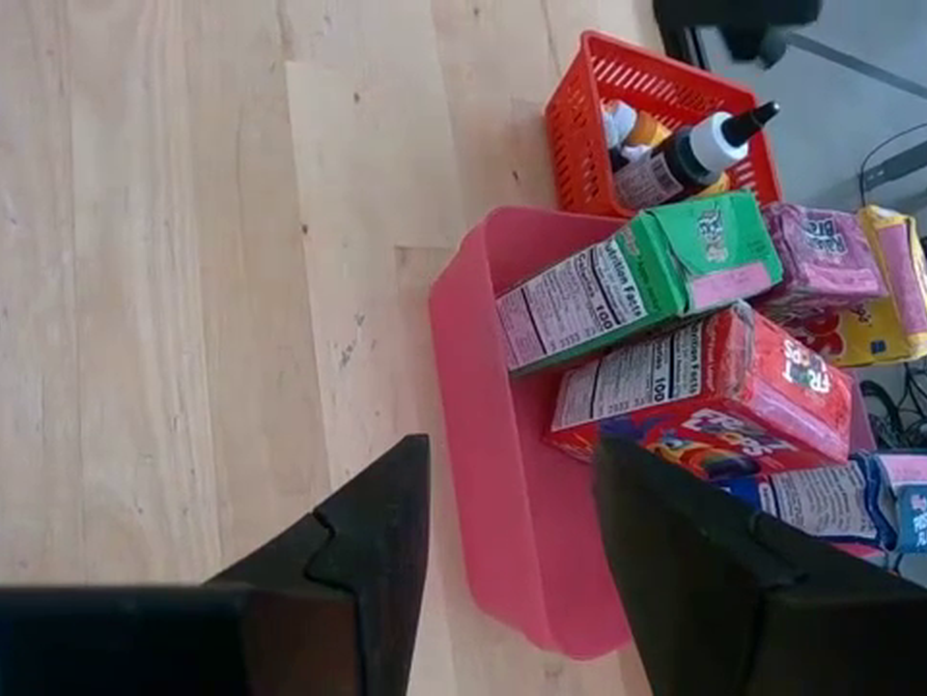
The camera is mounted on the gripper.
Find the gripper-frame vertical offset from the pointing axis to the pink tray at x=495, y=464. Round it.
8 centimetres down.
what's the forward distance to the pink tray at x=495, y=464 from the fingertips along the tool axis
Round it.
13 centimetres.
